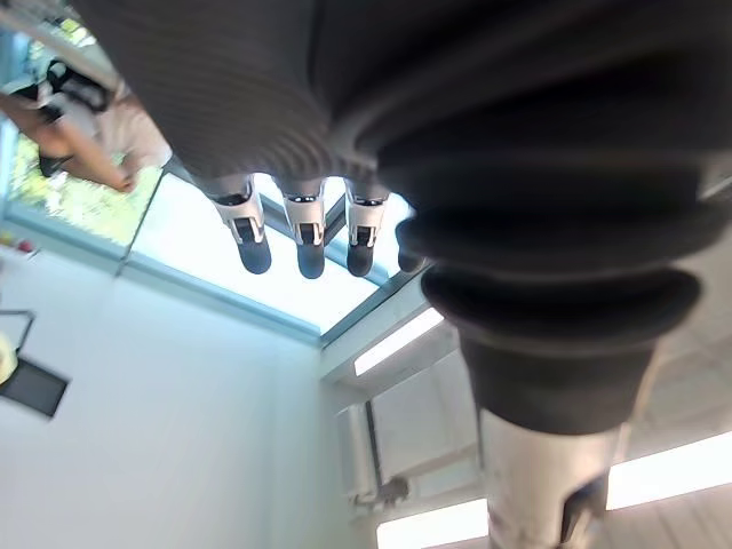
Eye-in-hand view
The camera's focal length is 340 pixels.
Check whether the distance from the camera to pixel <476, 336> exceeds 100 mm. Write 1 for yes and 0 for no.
0
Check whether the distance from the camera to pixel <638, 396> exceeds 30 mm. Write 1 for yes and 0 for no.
1
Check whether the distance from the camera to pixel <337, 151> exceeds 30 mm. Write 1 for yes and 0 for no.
1
